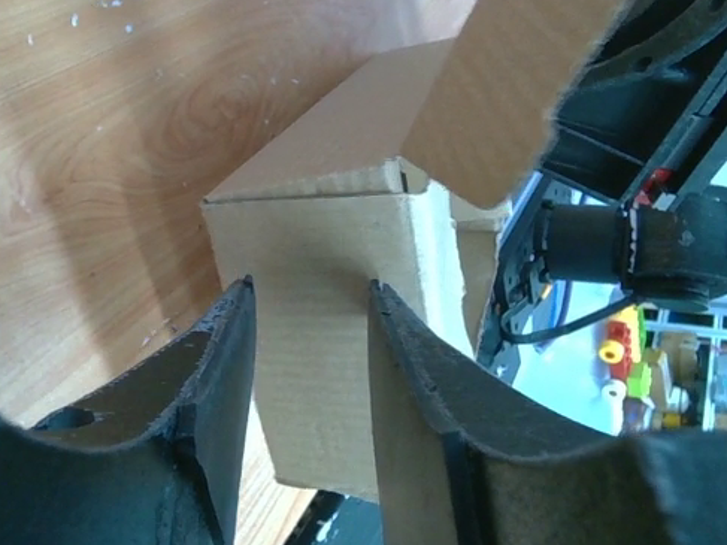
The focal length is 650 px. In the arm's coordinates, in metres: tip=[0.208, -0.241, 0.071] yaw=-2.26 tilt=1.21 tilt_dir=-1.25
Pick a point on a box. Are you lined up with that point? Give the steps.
Box: at (356, 203)
Spot straight below the gripper: (125, 277)
Offset right in the image ≈ 0.013 m
Offset up in the image ≈ 0.021 m
Image right, in the arm's axes = (cos(yaw), sin(yaw)) = (cos(-2.26), sin(-2.26)) = (-0.636, -0.772)
Image up, in the arm's axes = (-sin(yaw), cos(yaw)) = (0.772, -0.636)
Move = offset right * image right + offset up * image up = 0.013 * (-0.636, -0.772) + 0.021 * (0.772, -0.636) = (0.008, -0.023) m
Target = tip + move = (0.208, -0.241) + (0.008, -0.023) = (0.216, -0.264) m
Distance to move = sqrt(0.008^2 + (-0.023)^2) = 0.024 m
Lined up (within 0.02 m)? 0.024 >= 0.02, so no
